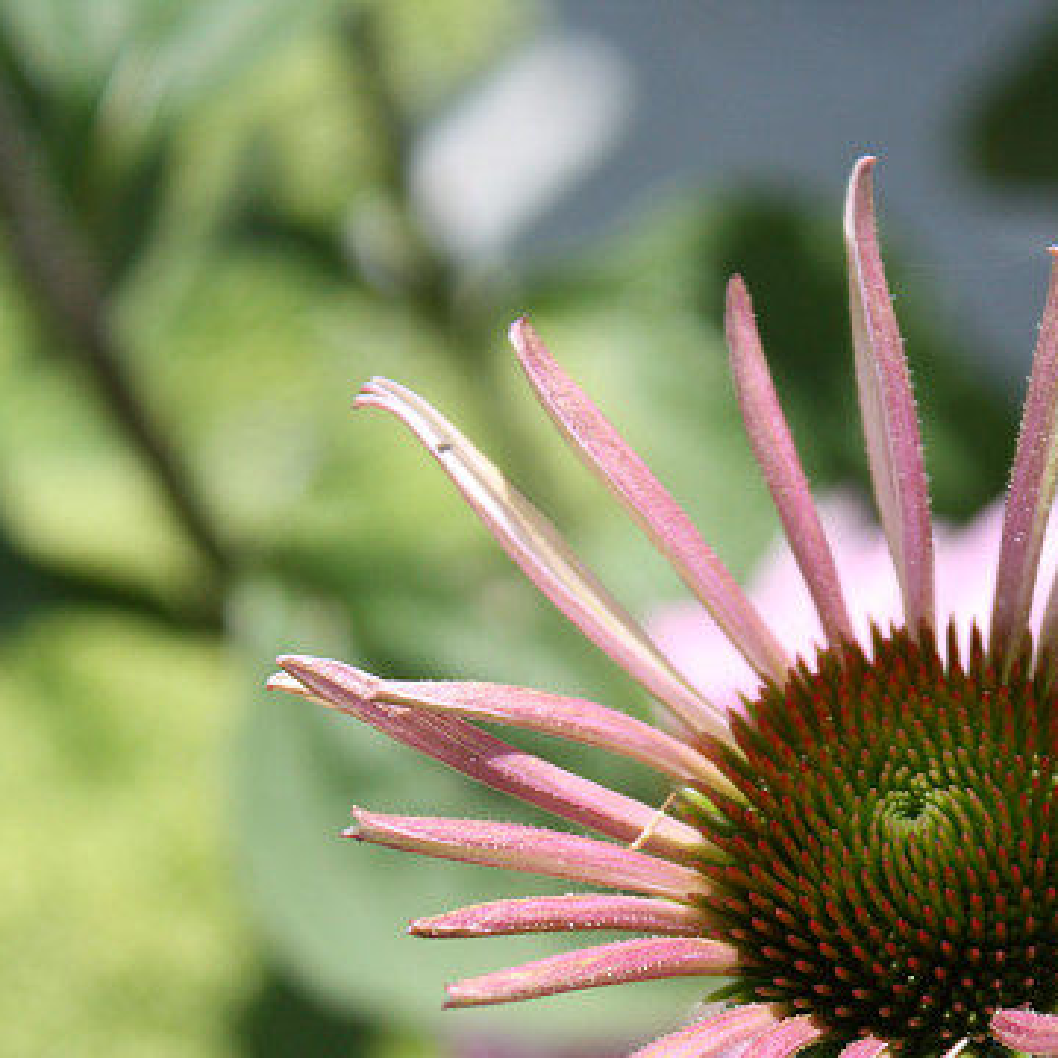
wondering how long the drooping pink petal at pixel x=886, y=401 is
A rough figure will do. 0.03 m end to end.
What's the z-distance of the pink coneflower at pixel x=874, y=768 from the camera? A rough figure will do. Roughly 0.23 m from the viewpoint.
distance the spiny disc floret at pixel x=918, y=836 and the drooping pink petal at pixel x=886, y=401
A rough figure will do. Roughly 0.03 m in a straight line.
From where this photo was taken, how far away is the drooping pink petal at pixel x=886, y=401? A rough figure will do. Maybe 0.22 m.
